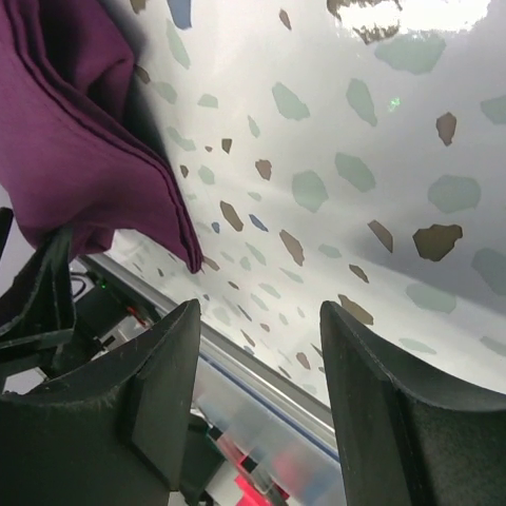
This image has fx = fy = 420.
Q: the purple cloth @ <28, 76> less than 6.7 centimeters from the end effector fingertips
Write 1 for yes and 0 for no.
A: 0
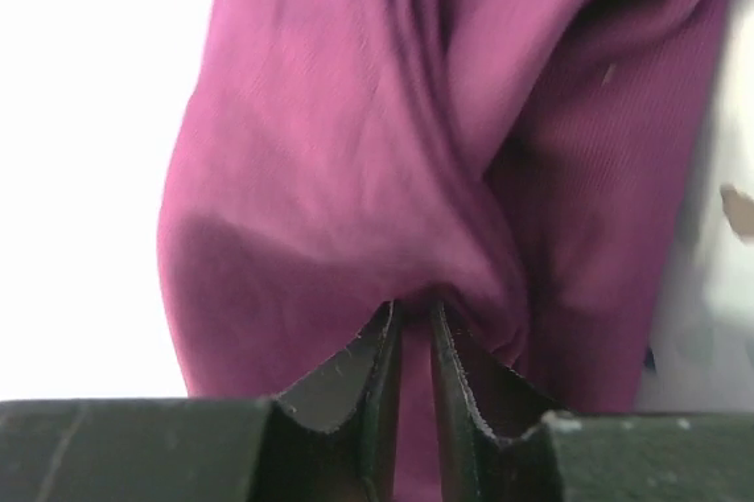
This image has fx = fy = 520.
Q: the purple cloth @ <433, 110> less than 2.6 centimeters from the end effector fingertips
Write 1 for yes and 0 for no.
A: 0
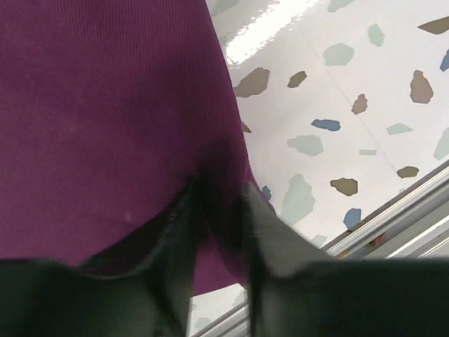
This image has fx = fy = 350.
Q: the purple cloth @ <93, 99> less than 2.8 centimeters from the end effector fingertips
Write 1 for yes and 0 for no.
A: 0
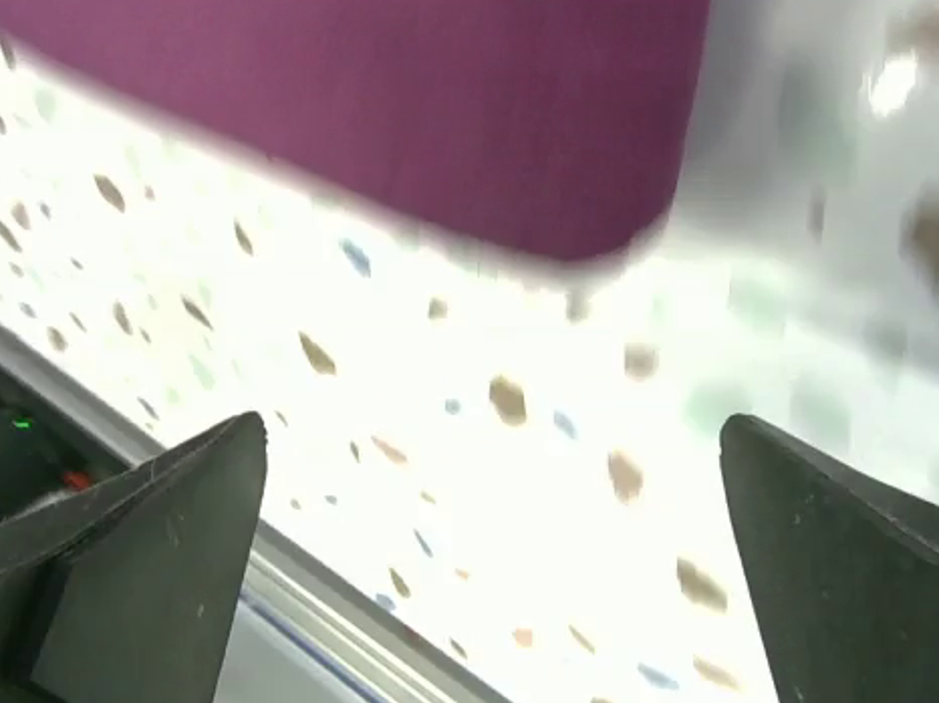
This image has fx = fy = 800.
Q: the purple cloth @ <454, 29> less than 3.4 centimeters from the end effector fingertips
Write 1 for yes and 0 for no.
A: 0
